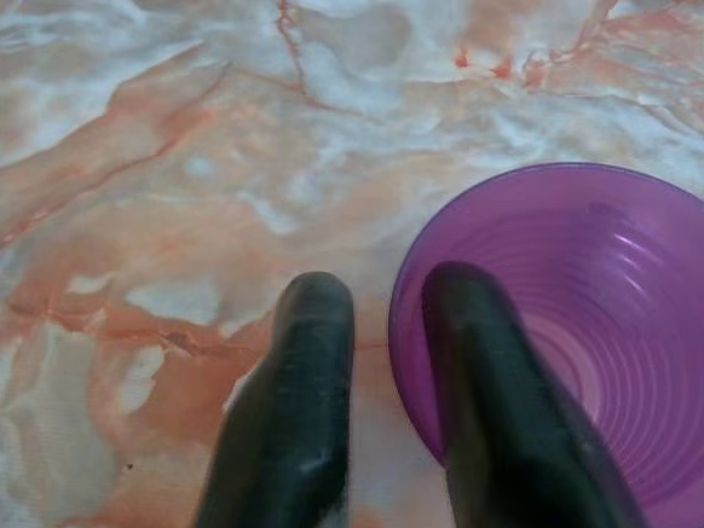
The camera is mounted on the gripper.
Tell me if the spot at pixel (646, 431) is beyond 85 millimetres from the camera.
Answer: Yes
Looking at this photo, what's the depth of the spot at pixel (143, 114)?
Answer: Around 239 millimetres
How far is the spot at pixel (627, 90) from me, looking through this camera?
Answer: Around 270 millimetres
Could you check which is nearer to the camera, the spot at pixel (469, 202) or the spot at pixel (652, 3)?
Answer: The spot at pixel (469, 202)
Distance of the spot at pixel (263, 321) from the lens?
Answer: Around 184 millimetres
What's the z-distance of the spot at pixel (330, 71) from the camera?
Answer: Around 262 millimetres
